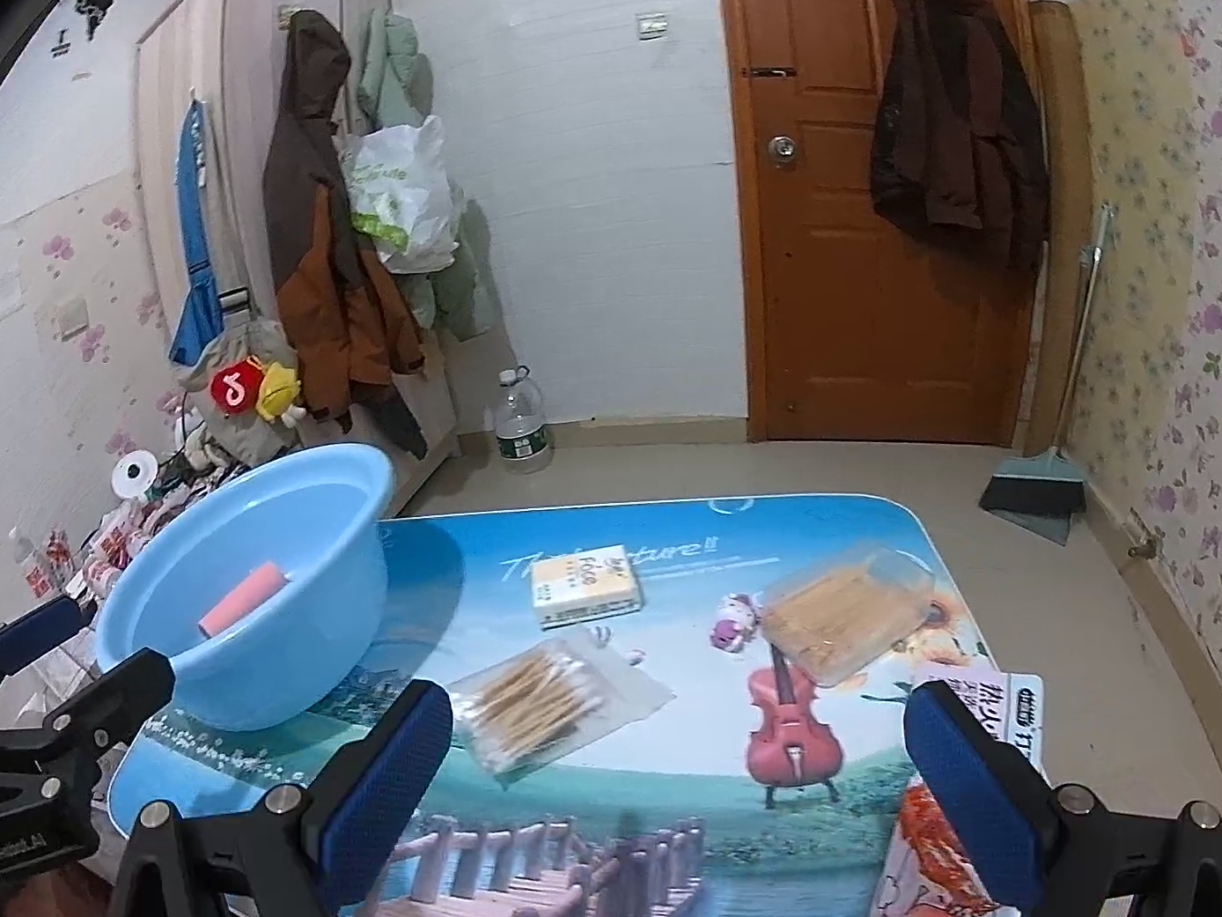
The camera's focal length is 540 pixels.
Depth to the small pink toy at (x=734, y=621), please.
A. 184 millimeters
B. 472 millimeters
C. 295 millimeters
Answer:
C
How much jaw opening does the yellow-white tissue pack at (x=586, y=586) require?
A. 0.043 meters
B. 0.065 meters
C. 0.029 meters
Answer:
B
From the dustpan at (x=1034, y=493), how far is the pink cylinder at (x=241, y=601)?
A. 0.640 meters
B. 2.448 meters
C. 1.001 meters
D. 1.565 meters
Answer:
D
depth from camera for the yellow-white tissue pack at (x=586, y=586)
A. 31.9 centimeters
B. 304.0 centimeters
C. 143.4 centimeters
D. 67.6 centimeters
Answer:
A
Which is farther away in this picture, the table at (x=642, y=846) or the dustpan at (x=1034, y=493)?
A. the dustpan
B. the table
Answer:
A
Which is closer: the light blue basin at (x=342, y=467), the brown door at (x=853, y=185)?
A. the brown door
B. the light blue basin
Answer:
B
